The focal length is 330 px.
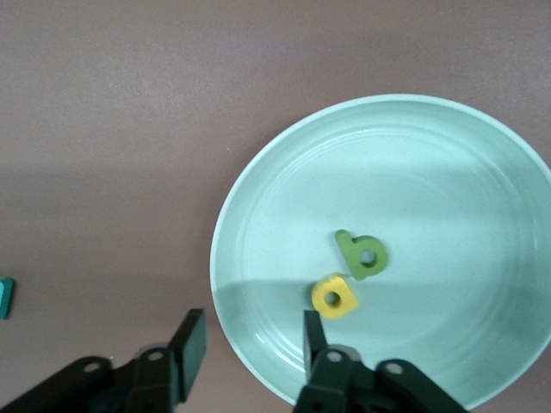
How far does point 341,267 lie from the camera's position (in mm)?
207

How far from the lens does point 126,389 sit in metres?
0.10

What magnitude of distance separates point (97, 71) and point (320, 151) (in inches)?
5.62

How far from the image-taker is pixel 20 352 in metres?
0.25

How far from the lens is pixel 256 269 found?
0.21 metres

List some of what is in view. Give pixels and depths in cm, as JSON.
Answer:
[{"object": "dark green letter", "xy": [362, 254], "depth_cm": 20.3}, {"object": "green plate", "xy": [448, 155], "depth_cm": 18.3}, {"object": "yellow letter", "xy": [335, 295], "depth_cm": 21.1}]

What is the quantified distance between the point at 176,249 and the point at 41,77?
0.442 feet

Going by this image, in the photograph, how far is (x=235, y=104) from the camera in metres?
0.20

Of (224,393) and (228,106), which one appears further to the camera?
(224,393)

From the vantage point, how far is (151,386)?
0.318ft

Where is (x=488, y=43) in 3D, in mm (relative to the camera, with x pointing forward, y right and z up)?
(180, 115, 90)

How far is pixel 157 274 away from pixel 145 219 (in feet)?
0.13

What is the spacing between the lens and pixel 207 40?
191 millimetres

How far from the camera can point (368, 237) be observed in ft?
0.65

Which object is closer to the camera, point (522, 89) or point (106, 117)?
point (522, 89)

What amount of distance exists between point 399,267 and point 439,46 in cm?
12.8

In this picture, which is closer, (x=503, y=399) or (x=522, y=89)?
(x=522, y=89)

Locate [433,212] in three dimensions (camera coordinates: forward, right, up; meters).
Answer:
(0.194, 0.091, -0.003)
